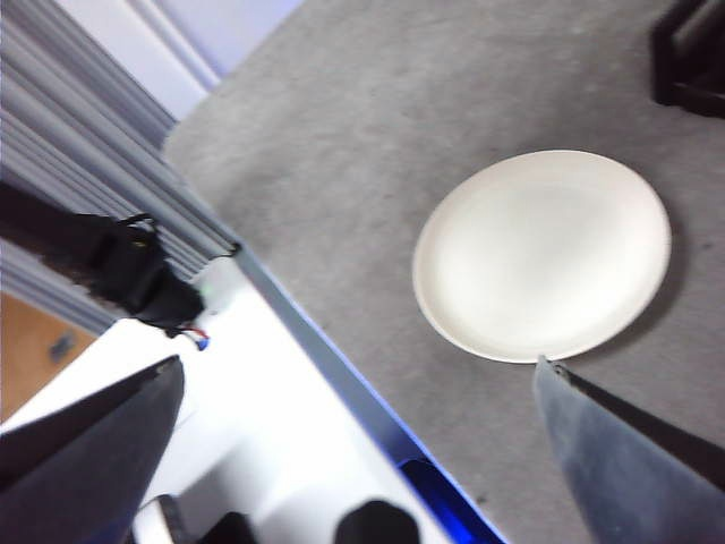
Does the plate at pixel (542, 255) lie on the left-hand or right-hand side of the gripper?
Right.
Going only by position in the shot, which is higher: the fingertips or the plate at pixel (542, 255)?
The plate at pixel (542, 255).
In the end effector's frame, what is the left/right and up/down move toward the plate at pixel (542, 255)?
Right: 147 mm and down: 74 mm.
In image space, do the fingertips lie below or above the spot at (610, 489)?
Above.
